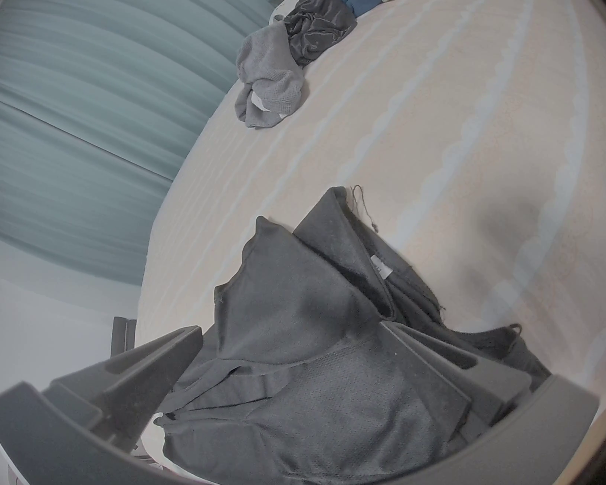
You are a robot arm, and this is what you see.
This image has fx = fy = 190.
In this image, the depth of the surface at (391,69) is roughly 16.2cm.
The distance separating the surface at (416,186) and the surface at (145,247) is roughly 235.3cm.
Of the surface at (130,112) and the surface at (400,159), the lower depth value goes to the surface at (400,159).
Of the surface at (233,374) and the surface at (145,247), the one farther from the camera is the surface at (145,247).
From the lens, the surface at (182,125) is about 109.8cm away.
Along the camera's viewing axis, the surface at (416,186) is 12.7cm out.
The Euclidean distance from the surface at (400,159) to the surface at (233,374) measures 26.5cm.
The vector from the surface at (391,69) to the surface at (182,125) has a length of 150.6cm.
